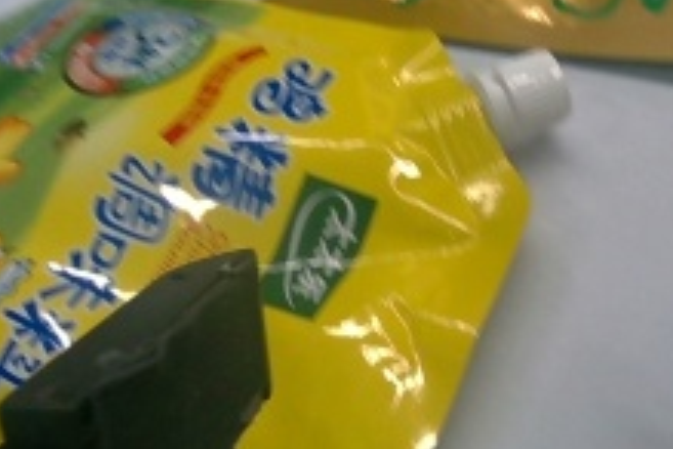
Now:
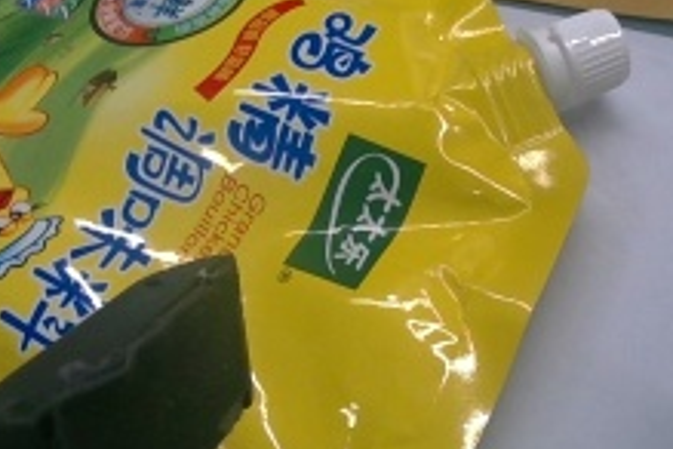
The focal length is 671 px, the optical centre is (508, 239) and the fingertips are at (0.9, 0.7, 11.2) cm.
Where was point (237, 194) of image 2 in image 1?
[202, 234]
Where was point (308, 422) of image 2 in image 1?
[266, 448]
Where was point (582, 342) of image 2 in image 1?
[529, 364]
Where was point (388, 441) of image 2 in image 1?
out of view
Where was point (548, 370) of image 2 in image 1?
[497, 391]
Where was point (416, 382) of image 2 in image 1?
[368, 405]
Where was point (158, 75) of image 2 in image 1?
[125, 123]
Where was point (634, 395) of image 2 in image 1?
[579, 412]
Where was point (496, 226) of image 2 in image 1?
[444, 255]
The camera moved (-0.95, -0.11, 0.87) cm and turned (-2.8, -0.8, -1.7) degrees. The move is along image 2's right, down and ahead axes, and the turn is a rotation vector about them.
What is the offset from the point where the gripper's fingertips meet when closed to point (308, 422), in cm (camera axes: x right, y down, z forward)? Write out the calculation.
In image 1: (266, 448)
Lens distortion: small
With the camera's turn undone = (266, 448) rotated by (2.8, 0.8, 1.7) degrees = (274, 405)
Shift in x = 274 − 308 = -34 px
Pixels from centre = 274 − 508 = -234 px
Depth = (focal length × move right − pixels from centre × move ahead) / shift = (671 × (-0.95) − (-234) × 0.87) / (-34) = (-637.45 − (-203.58)) / (-34) = -433.87 / (-34) = 12.8 cm
Right of the camera = (x − centre x) × depth / focal length = (308 − 508) × 12.8 / 671 = -3.8 cm
Down from the camera = (y − centre y) × depth / focal length = (422 − 239) × 12.8 / 671 = 3.5 cm
Offset = (right, down, depth) − fingertips = (-3.8, 3.5, 12.8) − (0.9, 0.7, 11.2) = (-4.7, 2.8, 1.6) cm
Is that point where the fingertips would close? no
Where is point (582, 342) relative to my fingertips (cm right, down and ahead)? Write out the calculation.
In image 1: (529, 364)
Lens distortion: small
With the camera's turn undone = (529, 364) rotated by (2.8, 0.8, 1.7) degrees = (535, 331)
Shift in x = 535 − 582 = -47 px
Pixels from centre = 535 − 508 = 27 px
Depth = (focal length × move right − pixels from centre × move ahead) / shift = (671 × (-0.95) − 27 × 0.87) / (-47) = (-637.45 − 23.49) / (-47) = -660.94 / (-47) = 14.1 cm
Right of the camera = (x − centre x) × depth / focal length = (582 − 508) × 14.1 / 671 = 1.6 cm
Down from the camera = (y − centre y) × depth / focal length = (342 − 239) × 14.1 / 671 = 2.2 cm
Offset = (right, down, depth) − fingertips = (1.6, 2.2, 14.1) − (0.9, 0.7, 11.2) = (0.7, 1.5, 2.9) cm
Is that point where the fingertips would close? no
